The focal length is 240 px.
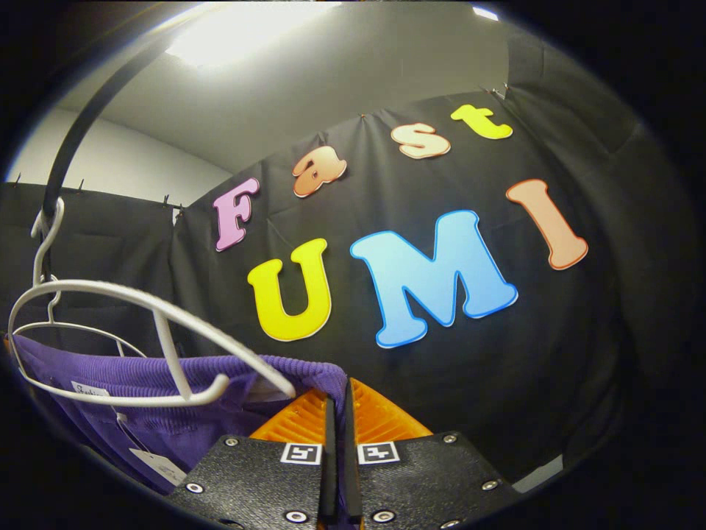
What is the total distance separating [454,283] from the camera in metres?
0.492

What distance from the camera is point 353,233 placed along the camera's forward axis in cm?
64.5

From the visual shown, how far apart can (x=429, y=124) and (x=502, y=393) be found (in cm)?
95.7

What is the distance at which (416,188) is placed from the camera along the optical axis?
2.032 feet

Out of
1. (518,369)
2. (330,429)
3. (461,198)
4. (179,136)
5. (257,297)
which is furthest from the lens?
(179,136)

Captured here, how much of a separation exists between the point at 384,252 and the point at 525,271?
1.163ft

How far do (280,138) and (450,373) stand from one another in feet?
8.411

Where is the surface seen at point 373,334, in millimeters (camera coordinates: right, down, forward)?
(48, 181, 520)

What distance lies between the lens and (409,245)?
1.862 ft

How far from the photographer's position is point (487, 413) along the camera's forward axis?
1.170ft

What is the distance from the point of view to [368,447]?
0.062m

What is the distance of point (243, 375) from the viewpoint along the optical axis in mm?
117

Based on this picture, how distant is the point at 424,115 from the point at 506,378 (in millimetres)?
1004

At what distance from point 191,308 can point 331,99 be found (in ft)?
7.097

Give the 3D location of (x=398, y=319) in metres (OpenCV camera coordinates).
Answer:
(0.103, 0.137, 0.510)

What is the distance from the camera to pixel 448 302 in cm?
48.2

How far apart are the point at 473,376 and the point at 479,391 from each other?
0.045 m

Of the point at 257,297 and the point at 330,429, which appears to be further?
the point at 257,297

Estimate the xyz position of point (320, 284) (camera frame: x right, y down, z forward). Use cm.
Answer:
(-8.8, 5.9, 62.7)

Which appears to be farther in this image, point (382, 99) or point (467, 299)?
point (382, 99)

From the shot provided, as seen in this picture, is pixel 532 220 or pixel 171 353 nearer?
pixel 171 353

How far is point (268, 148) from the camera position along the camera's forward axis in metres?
2.139

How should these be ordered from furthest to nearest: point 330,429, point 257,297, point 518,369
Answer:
1. point 257,297
2. point 518,369
3. point 330,429
